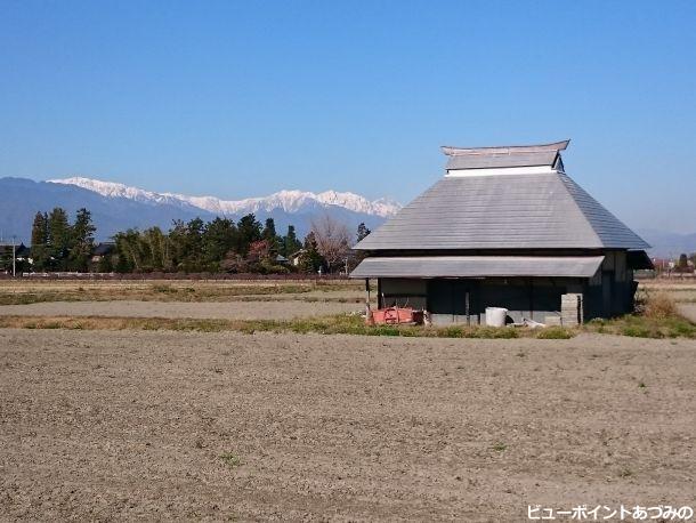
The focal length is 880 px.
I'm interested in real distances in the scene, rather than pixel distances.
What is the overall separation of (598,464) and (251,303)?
34.7 metres

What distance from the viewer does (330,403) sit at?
1241 centimetres

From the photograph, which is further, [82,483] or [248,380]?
[248,380]

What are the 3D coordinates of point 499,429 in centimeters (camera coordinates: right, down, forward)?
(178, 198, 1030)

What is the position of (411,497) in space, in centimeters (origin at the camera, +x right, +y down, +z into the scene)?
(54, 201, 746)

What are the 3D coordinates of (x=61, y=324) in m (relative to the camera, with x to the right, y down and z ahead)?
(-9.30, 2.05, 28.41)

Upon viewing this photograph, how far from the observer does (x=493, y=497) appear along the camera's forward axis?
743cm

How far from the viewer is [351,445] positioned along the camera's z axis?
9.52 meters

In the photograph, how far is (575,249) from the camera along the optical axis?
2642 cm

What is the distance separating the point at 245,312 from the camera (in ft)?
115

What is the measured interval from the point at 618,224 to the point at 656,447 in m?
22.9

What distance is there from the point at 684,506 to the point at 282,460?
3823 mm

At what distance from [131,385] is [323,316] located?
16.1 m

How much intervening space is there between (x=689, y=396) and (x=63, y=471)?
8820mm

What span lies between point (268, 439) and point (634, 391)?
20.7 feet

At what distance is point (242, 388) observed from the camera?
14.0 m

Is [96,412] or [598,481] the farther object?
[96,412]

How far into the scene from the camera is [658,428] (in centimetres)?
1027

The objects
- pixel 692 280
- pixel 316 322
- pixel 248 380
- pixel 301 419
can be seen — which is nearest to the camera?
pixel 301 419

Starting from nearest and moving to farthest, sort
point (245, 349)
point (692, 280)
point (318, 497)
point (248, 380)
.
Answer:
point (318, 497)
point (248, 380)
point (245, 349)
point (692, 280)

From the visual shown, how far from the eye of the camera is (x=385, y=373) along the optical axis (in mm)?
15766

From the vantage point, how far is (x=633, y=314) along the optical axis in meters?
29.9
